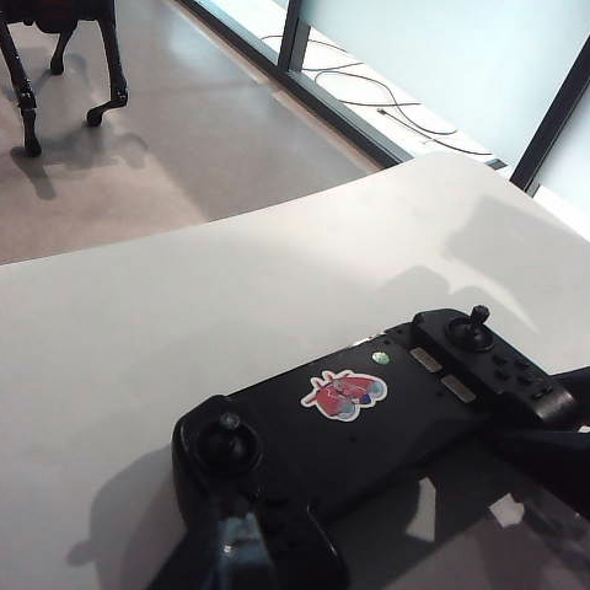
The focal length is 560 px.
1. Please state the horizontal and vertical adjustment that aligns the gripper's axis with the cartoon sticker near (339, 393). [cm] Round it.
Right by 4cm, then down by 12cm
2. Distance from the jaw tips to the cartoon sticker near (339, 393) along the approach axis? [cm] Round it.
Approximately 18cm
